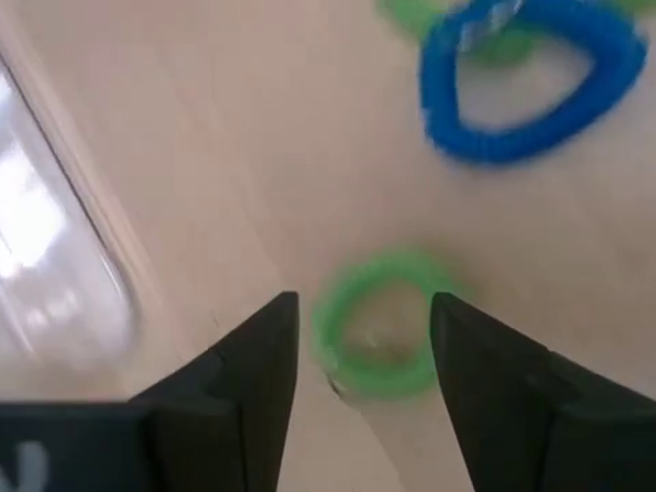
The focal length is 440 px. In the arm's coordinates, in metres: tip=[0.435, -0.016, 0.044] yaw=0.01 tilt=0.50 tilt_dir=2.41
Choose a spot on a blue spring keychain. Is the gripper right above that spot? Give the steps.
Blue spring keychain: pixel (584, 22)
Spot straight below the gripper: (401, 298)
Error right in the image: about 0.049 m
Error up in the image: about 0.076 m
Image right, in the arm's axes = (cos(yaw), sin(yaw)) = (cos(0.01), sin(0.01)) = (1.000, 0.010)
Image up, in the arm's axes = (-sin(yaw), cos(yaw)) = (-0.010, 1.000)
Move = error right * image right + error up * image up = 0.049 * (1.000, 0.010) + 0.076 * (-0.010, 1.000) = (0.048, 0.076) m
Goal = tip + move = (0.435, -0.016) + (0.048, 0.076) = (0.483, 0.060) m
Distance to move = sqrt(0.048^2 + 0.076^2) = 0.090 m
Lined up (within 0.02 m)? 0.090 >= 0.02, so no
